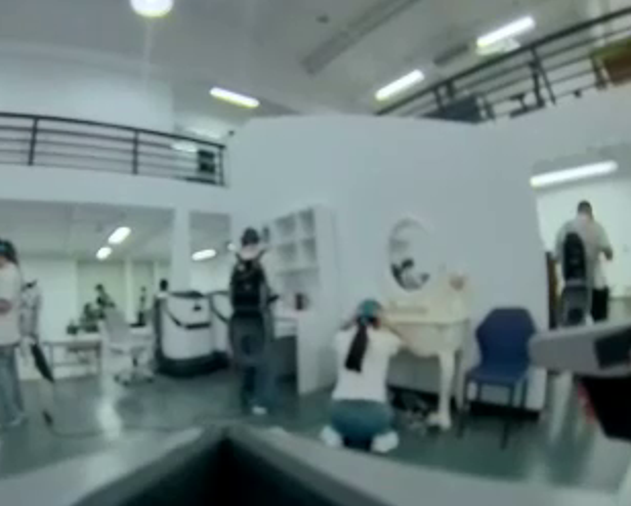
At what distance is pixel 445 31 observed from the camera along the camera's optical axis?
5.864m

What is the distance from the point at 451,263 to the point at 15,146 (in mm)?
5083

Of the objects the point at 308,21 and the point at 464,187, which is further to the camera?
the point at 308,21

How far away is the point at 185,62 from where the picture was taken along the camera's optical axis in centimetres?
467.7

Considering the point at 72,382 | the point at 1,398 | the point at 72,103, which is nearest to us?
the point at 1,398

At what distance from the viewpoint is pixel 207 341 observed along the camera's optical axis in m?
3.486

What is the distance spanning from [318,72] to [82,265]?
22.187 ft

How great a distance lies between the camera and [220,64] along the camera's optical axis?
5189 mm

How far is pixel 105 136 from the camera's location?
353.6 cm

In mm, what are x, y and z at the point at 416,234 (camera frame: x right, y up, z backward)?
(881, 162, -2763)

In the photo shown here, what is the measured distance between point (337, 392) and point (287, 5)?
20.104 feet

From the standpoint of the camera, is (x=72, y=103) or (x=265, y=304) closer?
(x=265, y=304)

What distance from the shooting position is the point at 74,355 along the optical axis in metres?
3.267

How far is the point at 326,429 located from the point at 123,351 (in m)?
2.285

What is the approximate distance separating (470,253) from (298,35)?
5.574 meters

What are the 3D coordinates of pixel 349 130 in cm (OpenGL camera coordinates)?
(39.1, 129.0, -327.1)

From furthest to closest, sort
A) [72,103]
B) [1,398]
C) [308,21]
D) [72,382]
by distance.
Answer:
[308,21]
[72,103]
[72,382]
[1,398]

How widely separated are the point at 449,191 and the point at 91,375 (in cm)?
434.2

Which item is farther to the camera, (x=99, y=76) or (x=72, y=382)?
(x=99, y=76)

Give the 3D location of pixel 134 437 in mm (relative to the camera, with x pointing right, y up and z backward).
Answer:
(-1186, -1298, -1653)

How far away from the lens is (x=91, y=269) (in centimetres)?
534.1

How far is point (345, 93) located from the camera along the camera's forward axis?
7.806 metres

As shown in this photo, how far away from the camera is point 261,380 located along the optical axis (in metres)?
2.381
